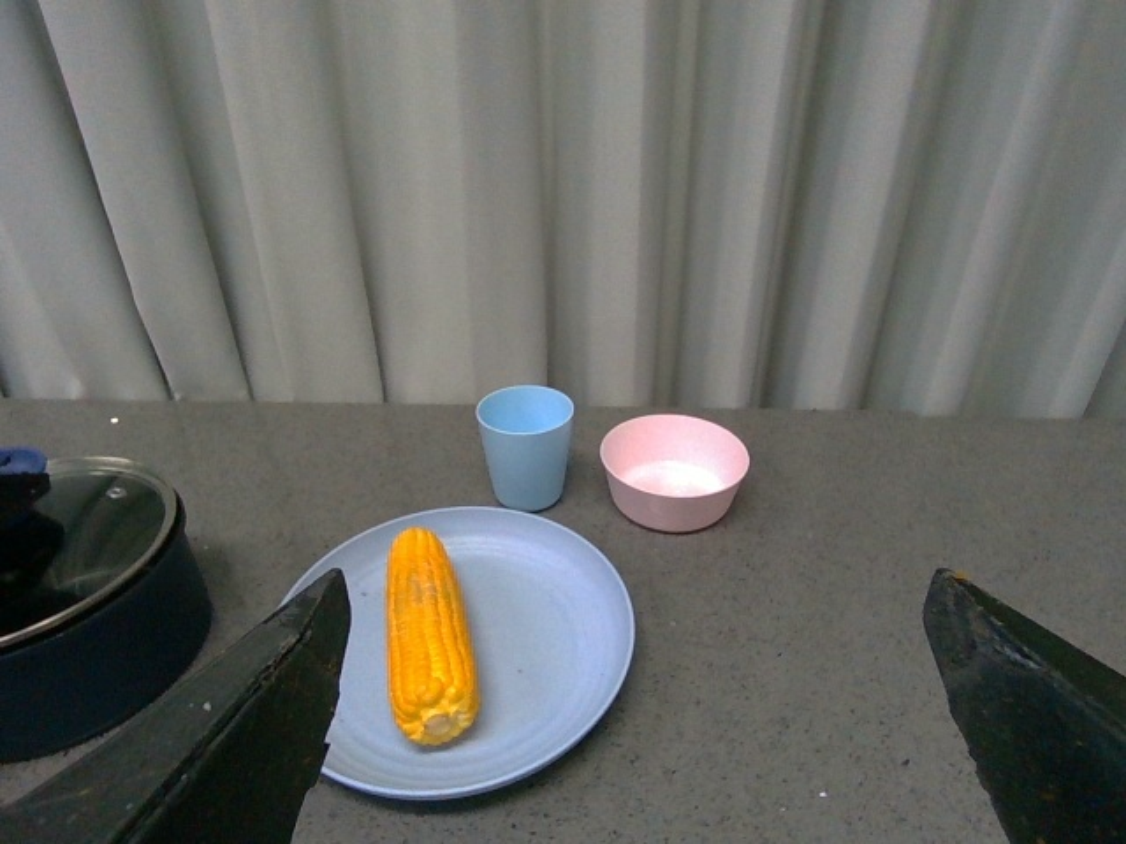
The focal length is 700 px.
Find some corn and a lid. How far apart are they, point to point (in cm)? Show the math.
Corn: at (431, 669), depth ≈ 37.5 cm
Lid: at (124, 535), depth ≈ 44.7 cm
Offset in the image plane ≈ 22.1 cm
Depth offset = 44.7 - 37.5 = 7.2 cm
Straight-line distance = sqrt(offset in the image plane^2 + depth offset^2) = sqrt(22.1^2 + 7.2^2) = 23.2 cm
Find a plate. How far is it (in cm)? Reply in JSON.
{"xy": [549, 607], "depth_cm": 47.3}
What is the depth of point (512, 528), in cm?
52.2
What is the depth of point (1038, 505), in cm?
57.9
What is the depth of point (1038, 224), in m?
0.635
